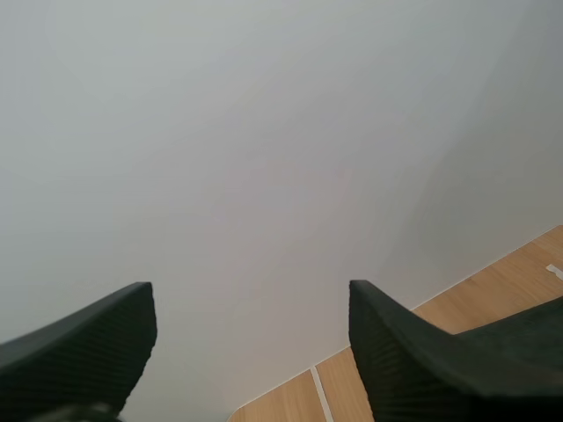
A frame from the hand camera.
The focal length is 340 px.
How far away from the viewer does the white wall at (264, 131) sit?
Approximately 42.1 cm.
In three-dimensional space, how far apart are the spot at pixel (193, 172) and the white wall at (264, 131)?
About 10.3 cm apart.
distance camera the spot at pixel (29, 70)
It's roughly 34.0 cm from the lens.
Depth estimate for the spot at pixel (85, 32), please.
Approximately 33.5 cm.
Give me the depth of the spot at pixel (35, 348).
Looks like 6.8 cm.
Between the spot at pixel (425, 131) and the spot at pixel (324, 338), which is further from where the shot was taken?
The spot at pixel (324, 338) lies farther out.
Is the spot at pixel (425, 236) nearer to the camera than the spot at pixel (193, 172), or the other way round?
Pretty sure it's the spot at pixel (193, 172).
